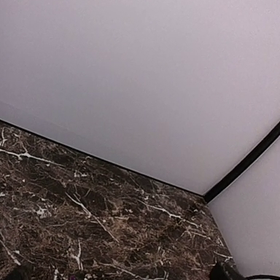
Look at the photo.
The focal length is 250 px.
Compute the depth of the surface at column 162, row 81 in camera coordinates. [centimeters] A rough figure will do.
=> 68
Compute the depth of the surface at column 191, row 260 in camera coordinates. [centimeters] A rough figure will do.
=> 66
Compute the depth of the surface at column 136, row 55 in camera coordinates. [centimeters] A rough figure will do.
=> 61
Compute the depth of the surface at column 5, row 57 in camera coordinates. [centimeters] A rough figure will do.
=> 51
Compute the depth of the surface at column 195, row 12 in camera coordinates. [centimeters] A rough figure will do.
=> 58
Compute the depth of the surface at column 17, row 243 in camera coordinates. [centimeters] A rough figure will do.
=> 38
